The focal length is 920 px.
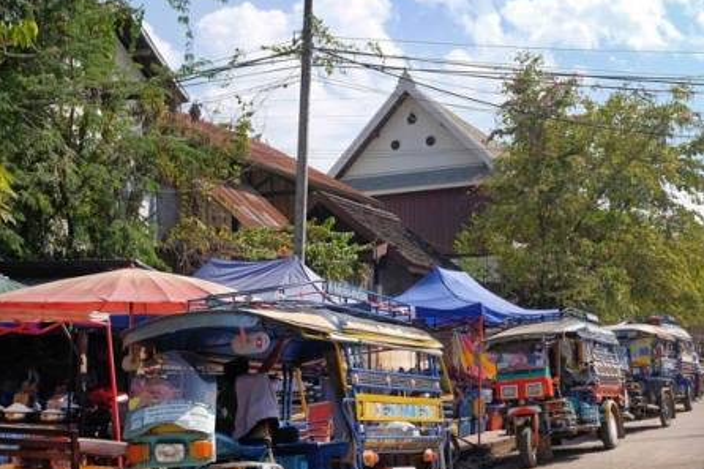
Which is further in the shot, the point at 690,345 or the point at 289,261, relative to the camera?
the point at 690,345

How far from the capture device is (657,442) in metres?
17.1

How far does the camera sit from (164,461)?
688 centimetres

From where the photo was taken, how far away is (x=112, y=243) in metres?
18.0

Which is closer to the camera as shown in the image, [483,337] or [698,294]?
[483,337]

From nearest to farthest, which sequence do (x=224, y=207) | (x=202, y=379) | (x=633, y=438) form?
1. (x=202, y=379)
2. (x=633, y=438)
3. (x=224, y=207)

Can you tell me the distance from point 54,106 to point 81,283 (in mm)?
6634

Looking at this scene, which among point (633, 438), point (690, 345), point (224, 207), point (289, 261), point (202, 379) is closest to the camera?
point (202, 379)

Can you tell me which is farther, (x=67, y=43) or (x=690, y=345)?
(x=690, y=345)

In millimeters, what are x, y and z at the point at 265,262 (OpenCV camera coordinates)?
(-1520, 507, 16342)

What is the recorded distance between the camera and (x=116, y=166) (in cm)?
1799

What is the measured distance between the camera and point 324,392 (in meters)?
8.72

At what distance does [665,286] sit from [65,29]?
20.5m

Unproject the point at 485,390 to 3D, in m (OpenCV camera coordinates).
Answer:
(2.57, 3.02, 17.58)

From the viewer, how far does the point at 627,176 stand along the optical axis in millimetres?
28232

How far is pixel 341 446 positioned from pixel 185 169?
38.9ft

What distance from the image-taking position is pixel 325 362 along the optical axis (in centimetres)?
844

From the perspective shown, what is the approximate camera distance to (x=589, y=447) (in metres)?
17.6

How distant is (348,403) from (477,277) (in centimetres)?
2521

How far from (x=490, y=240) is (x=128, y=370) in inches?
894

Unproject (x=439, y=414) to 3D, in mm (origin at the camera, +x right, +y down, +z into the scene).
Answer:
(929, 1909, 9664)

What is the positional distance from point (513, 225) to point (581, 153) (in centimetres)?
300

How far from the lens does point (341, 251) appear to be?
72.2 feet
